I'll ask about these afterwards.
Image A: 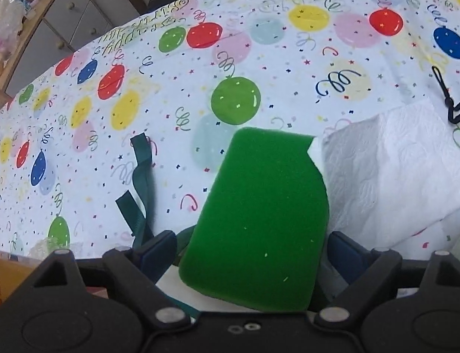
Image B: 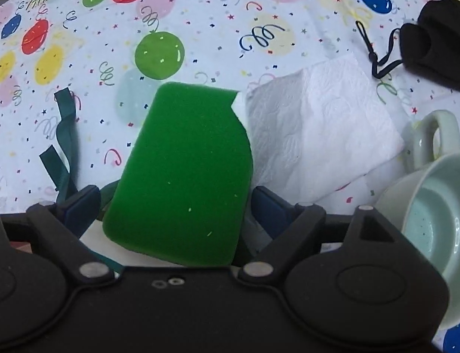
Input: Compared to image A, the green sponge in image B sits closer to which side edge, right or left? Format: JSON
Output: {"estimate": "left"}
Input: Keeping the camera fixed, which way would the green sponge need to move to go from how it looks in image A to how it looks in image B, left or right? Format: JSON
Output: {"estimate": "left"}
